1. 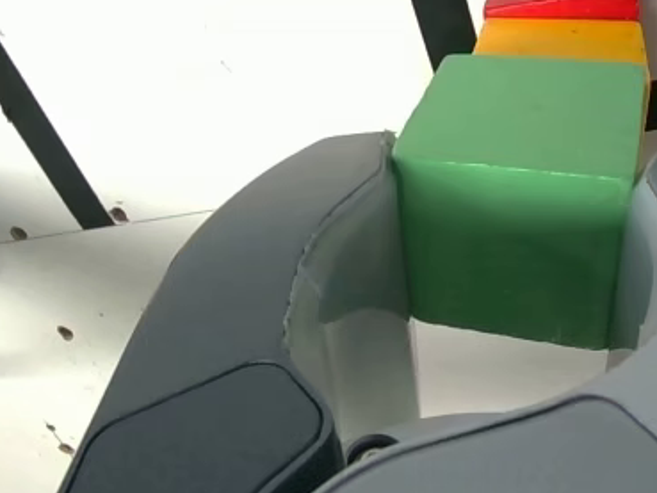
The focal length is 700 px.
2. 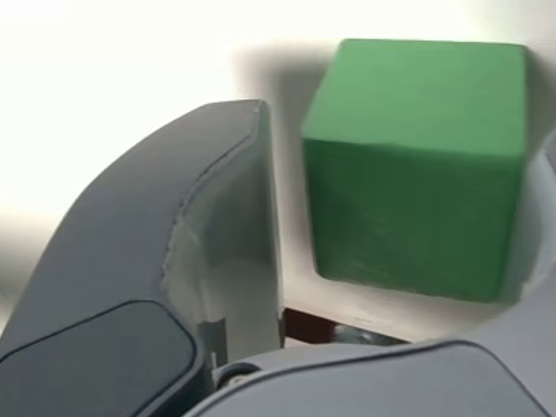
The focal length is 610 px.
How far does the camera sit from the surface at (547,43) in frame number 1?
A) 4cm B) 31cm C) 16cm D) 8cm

C)

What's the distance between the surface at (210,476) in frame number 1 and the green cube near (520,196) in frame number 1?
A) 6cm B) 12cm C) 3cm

A)

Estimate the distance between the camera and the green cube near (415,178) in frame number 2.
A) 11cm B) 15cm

A)

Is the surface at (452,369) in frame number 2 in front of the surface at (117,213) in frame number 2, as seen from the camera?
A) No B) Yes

B)

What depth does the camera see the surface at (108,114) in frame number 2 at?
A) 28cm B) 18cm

B)

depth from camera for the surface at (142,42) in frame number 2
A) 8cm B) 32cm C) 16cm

C)

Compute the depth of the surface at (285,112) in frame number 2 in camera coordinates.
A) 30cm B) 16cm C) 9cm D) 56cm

B)

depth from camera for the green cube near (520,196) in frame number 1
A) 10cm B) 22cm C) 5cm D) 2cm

A)

